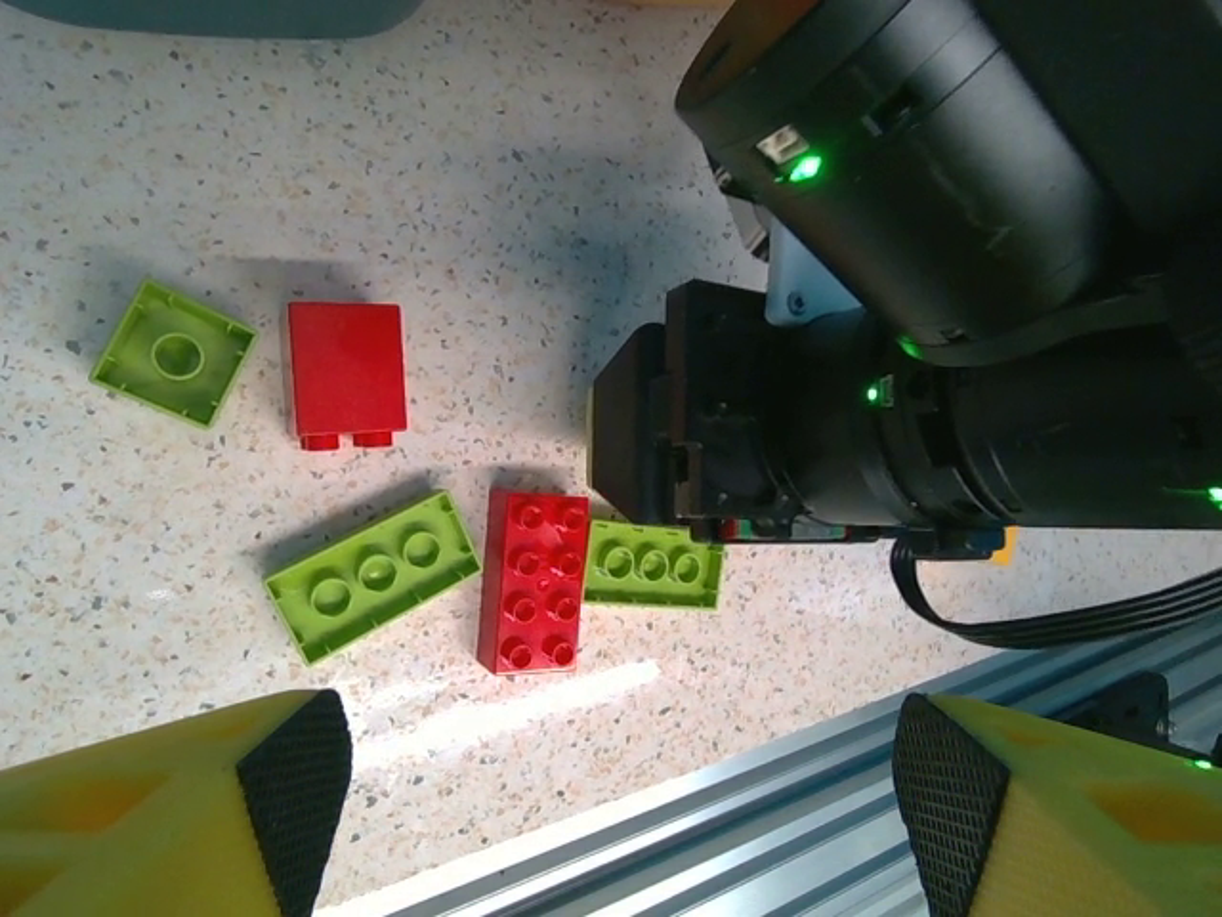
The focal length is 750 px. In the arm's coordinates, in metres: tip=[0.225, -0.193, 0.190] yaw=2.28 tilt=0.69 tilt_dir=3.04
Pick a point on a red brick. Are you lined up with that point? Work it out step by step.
Red brick: pixel (535, 581)
Going straight down, the gripper lands at: (352, 554)
Gap right in the image ≈ 0.059 m
Gap up in the image ≈ -0.013 m
Image right, in the arm's axes = (cos(yaw), sin(yaw)) = (cos(2.28), sin(2.28)) = (-0.651, 0.759)
Image up, in the arm's axes = (-sin(yaw), cos(yaw)) = (-0.759, -0.651)
Move = gap right * image right + gap up * image up = 0.059 * (-0.651, 0.759) + (-0.013) * (-0.759, -0.651) = (-0.029, 0.053) m
Goal = tip + move = (0.225, -0.193) + (-0.029, 0.053) = (0.196, -0.140) m
Length of the move = sqrt((-0.029)^2 + 0.053^2) = 0.060 m
Lined up (within 0.02 m)? 0.060 >= 0.02, so no
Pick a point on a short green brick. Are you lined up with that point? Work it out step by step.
Short green brick: pixel (652, 566)
Going straight down, the gripper lands at: (352, 554)
Gap right in the image ≈ 0.115 m
Gap up in the image ≈ -0.013 m
Image right, in the arm's axes = (cos(yaw), sin(yaw)) = (cos(2.28), sin(2.28)) = (-0.651, 0.759)
Image up, in the arm's axes = (-sin(yaw), cos(yaw)) = (-0.759, -0.651)
Move = gap right * image right + gap up * image up = 0.115 * (-0.651, 0.759) + (-0.013) * (-0.759, -0.651) = (-0.065, 0.096) m
Goal = tip + move = (0.225, -0.193) + (-0.065, 0.096) = (0.160, -0.097) m
Length of the move = sqrt((-0.065)^2 + 0.096^2) = 0.116 m
Lined up (within 0.02 m)? 0.116 >= 0.02, so no
